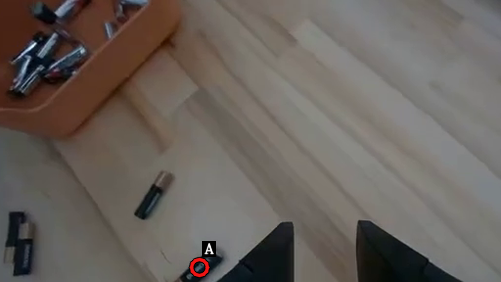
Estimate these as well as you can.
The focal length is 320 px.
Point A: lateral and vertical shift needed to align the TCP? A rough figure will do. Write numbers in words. left: eight centimetres, then down: nine centimetres
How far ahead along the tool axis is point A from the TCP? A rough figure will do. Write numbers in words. ten centimetres
